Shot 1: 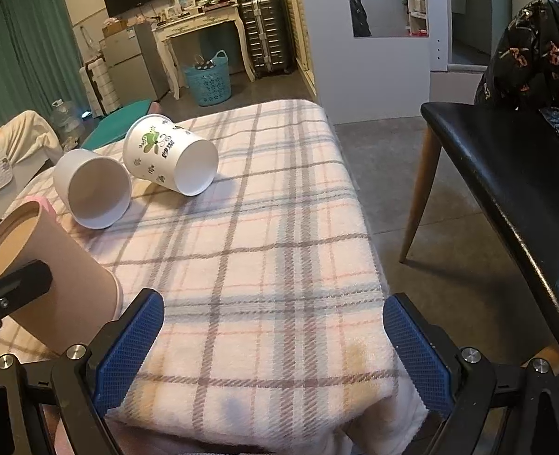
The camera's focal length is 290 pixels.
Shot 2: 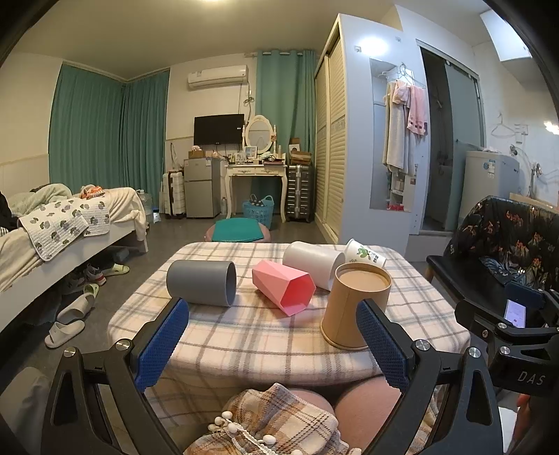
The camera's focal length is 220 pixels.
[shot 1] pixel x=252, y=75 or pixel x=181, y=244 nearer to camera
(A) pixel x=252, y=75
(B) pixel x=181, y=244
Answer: B
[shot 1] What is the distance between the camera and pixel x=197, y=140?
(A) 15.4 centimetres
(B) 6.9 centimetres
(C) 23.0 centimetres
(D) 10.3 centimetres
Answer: C
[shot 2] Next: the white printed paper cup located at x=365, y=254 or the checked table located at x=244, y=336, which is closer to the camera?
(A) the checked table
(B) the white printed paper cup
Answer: A
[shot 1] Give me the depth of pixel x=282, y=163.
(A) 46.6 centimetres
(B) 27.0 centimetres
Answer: B
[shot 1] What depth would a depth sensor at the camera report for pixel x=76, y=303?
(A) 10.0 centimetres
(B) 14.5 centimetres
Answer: B
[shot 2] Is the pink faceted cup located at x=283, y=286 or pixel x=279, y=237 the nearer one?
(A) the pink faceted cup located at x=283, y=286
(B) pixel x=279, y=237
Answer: A
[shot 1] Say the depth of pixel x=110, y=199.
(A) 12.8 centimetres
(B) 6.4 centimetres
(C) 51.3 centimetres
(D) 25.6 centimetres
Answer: D
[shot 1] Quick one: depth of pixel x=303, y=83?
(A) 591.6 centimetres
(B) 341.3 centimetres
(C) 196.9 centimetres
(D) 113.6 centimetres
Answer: C
